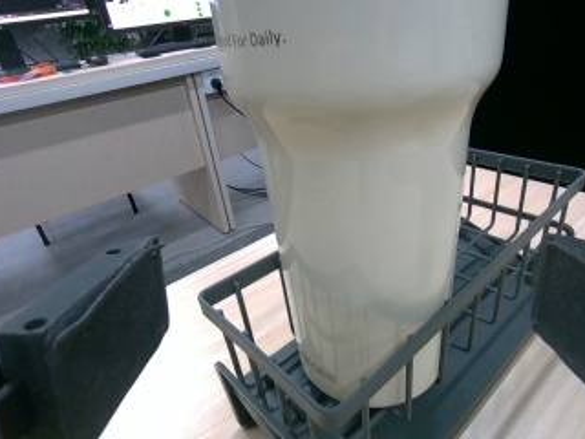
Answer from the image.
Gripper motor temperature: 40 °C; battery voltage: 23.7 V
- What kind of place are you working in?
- I'm in what looks like an office or lab, with desks and monitors in the background.
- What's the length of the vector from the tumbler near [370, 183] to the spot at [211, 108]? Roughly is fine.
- ~149 cm
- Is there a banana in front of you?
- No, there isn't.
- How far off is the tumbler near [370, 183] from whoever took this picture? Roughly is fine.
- ~13 cm
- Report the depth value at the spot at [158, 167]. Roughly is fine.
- ~148 cm
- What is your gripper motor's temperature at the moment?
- My gripper motor is at 40 °C.
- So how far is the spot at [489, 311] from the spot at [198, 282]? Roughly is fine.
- ~25 cm
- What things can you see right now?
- I can see a large off-white tumbler, a dark wire rack, a light wood-look tabletop, and a desk with monitors and cables behind.
